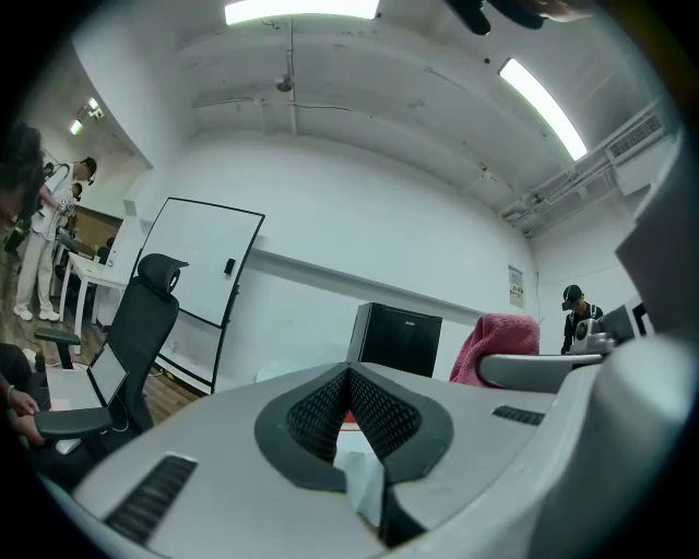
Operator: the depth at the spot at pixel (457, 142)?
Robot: around 137 centimeters
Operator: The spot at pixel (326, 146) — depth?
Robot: around 155 centimeters
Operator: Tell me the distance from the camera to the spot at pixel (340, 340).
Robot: around 129 centimeters
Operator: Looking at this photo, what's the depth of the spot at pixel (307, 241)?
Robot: around 128 centimeters
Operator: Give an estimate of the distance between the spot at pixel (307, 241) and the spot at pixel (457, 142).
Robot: around 205 centimeters
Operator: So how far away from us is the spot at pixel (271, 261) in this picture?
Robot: around 133 centimeters
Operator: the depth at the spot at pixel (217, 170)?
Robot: around 129 centimeters
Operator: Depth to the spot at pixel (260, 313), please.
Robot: around 124 centimeters
